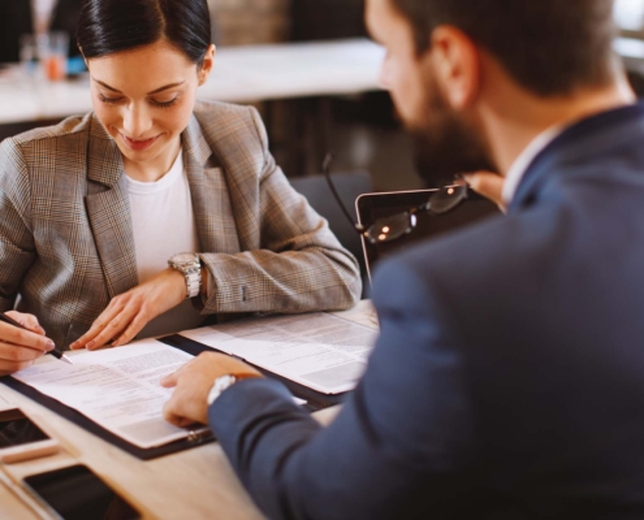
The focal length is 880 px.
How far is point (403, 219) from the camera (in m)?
1.500
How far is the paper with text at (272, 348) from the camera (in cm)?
148.2
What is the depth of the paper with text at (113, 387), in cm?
127.9
